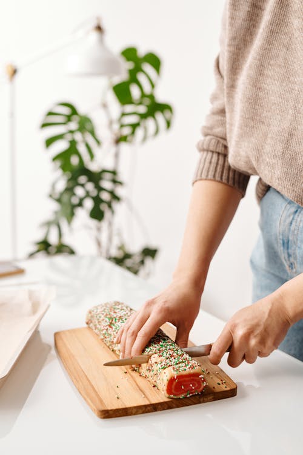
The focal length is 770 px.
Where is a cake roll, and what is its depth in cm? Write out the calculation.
Position in the image: (160, 348)
Edges: (91, 308), (201, 390)
Apparent size = sqrt((201 - 91)^2 + (390 - 308)^2) = 137 px
Actual size: about 22.1 cm
Depth = focal length * actual size / apparent size = 770 * 22.1 / 137 = 124.2 cm
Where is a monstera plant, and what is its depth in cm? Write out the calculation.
Position in the image: (86, 167)
Edges: (73, 253), (135, 49)
Apparent size = sqrt((135 - 73)^2 + (253 - 49)^2) = 213 px
Actual size: about 80.4 cm
Depth = focal length * actual size / apparent size = 770 * 80.4 / 213 = 290.6 cm
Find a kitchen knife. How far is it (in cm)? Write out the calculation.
Position in the image: (146, 357)
Edges: (103, 364), (211, 348)
Apparent size = sqrt((211 - 103)^2 + (364 - 348)^2) = 109 px
Actual size: about 18.1 cm
Depth = focal length * actual size / apparent size = 770 * 18.1 / 109 = 127.9 cm
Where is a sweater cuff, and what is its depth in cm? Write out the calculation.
Position in the image: (219, 171)
Edges: (198, 161), (246, 184)
Apparent size = sqrt((246 - 198)^2 + (184 - 161)^2) = 53 px
Actual size: about 10.8 cm
Depth = focal length * actual size / apparent size = 770 * 10.8 / 53 = 156.9 cm
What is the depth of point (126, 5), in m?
3.493
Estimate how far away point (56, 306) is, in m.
1.602
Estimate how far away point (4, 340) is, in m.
1.330
